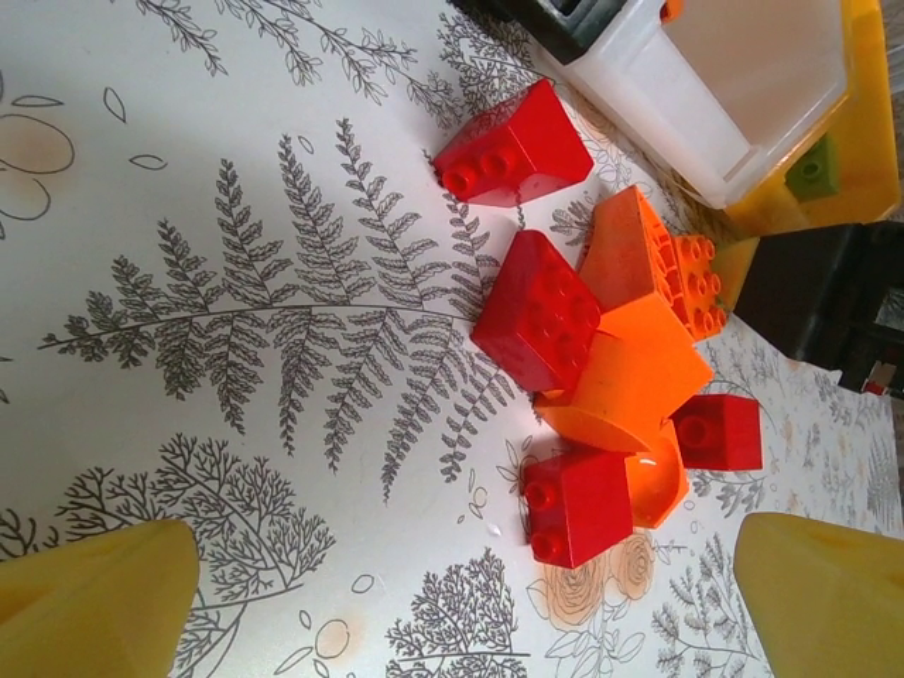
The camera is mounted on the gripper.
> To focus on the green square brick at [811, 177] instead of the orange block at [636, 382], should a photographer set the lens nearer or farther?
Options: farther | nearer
farther
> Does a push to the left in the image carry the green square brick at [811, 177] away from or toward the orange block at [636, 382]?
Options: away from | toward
toward
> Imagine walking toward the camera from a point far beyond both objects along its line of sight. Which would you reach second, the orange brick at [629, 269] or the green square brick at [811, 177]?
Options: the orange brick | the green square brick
the orange brick
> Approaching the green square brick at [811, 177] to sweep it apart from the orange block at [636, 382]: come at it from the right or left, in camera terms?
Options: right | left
left
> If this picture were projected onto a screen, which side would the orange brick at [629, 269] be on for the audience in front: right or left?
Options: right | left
right
